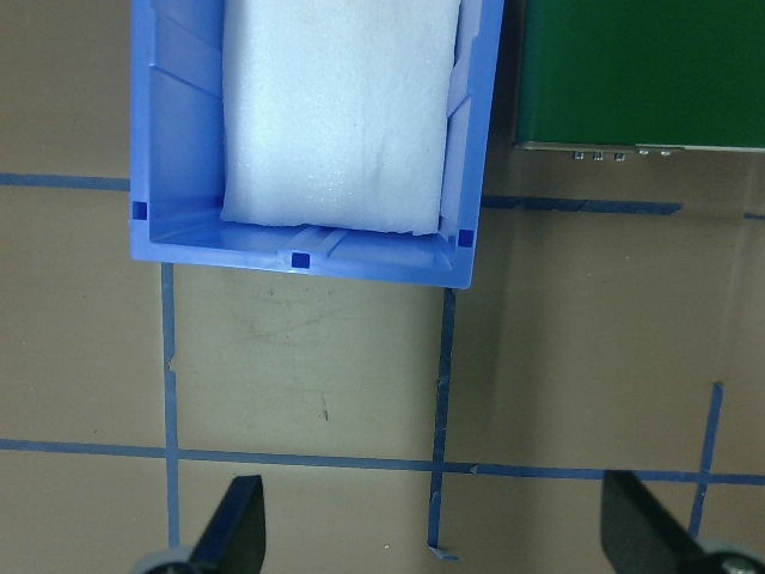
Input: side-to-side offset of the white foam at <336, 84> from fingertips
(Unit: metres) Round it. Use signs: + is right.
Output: -0.05
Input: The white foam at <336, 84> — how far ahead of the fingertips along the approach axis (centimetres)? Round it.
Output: 26
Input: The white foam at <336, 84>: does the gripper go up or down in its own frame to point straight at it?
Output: up
